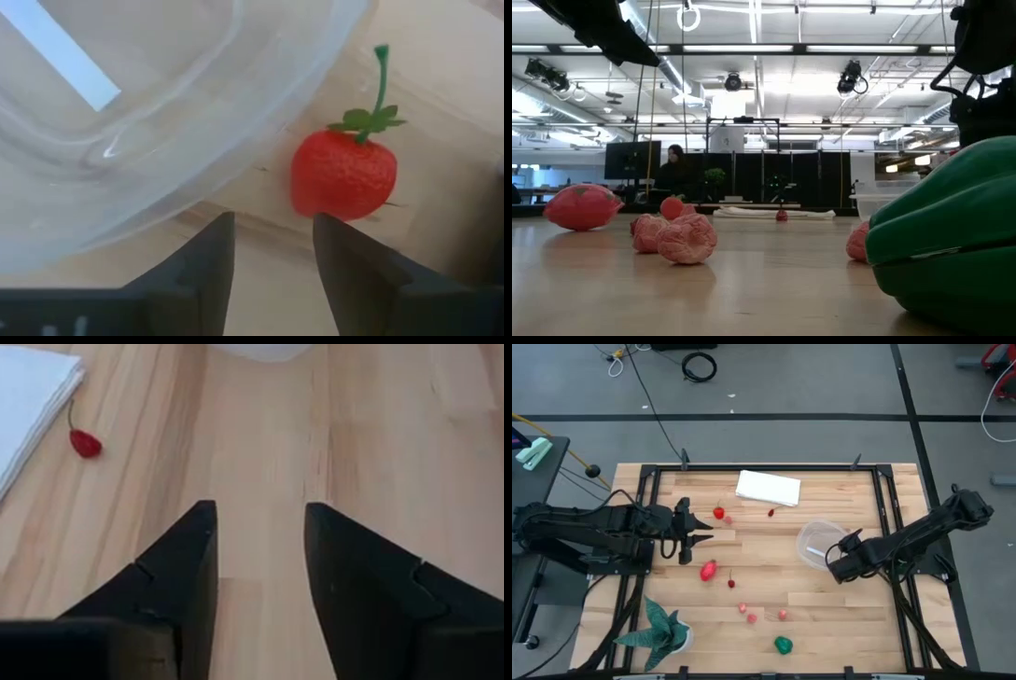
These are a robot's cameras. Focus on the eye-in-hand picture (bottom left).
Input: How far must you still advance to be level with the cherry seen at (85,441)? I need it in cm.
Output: 27.5 centimetres
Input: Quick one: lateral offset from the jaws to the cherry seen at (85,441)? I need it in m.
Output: left 0.119 metres
